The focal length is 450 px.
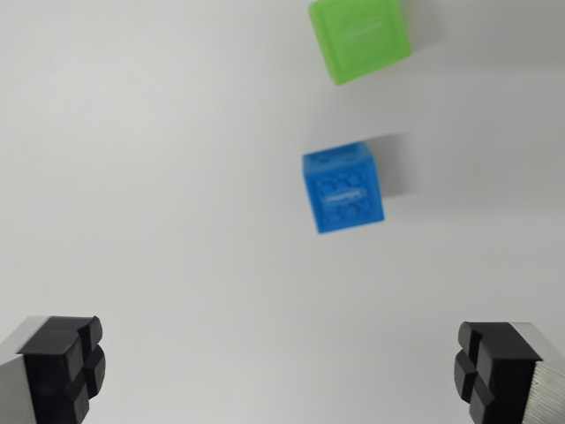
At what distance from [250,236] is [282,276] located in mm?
51

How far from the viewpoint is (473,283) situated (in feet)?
1.389

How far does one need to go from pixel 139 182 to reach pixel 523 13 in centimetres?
33.5

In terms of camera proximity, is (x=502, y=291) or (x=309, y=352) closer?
(x=502, y=291)

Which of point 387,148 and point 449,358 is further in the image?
point 449,358

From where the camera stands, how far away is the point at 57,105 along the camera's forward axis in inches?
14.59

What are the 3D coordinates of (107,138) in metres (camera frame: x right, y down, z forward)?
(-0.154, -0.064, 0.380)

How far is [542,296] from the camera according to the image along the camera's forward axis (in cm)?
42.6

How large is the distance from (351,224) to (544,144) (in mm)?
176

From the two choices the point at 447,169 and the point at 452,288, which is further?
the point at 452,288

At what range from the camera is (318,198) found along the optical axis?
343 millimetres

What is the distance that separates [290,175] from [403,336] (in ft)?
0.662

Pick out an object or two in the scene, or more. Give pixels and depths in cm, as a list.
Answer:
- blue cube (343, 190): 34.0 cm
- green cube (359, 38): 29.8 cm
- white tabletop (150, 177): 39.2 cm

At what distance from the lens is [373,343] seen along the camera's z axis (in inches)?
17.80

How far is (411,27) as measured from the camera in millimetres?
341

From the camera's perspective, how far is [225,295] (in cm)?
43.6

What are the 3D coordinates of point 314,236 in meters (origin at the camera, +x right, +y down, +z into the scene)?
(0.023, 0.021, 0.409)

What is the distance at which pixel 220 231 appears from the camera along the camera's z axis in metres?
0.410
